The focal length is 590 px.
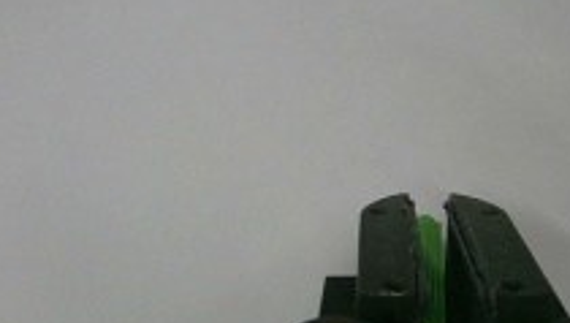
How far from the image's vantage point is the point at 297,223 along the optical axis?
12.3 centimetres

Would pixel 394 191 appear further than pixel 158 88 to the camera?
No

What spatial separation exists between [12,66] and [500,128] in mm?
128

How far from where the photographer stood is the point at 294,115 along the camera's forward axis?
0.138 meters

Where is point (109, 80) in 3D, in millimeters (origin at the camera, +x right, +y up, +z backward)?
(-43, 20, -159)

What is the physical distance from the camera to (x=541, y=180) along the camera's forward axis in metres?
0.113

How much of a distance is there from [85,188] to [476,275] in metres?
0.098

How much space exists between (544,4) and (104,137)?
0.359 feet

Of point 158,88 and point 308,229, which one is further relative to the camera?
point 158,88

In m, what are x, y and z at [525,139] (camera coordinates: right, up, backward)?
(0.050, 0.005, -0.119)

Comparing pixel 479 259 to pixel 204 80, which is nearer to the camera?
pixel 479 259

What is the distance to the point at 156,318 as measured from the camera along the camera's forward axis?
0.120 m

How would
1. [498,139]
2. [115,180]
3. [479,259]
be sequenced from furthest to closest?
[115,180] → [498,139] → [479,259]

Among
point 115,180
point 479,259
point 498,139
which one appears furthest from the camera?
point 115,180

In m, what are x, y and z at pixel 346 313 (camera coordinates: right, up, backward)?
(0.008, -0.021, -0.079)

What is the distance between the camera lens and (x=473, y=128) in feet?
0.405

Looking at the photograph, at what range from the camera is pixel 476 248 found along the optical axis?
0.253 feet

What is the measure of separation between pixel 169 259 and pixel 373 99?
5.6cm

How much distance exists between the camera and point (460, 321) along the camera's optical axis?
0.260ft

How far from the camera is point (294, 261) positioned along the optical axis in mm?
118

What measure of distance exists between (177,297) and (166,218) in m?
0.019

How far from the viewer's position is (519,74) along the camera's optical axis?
0.418 feet
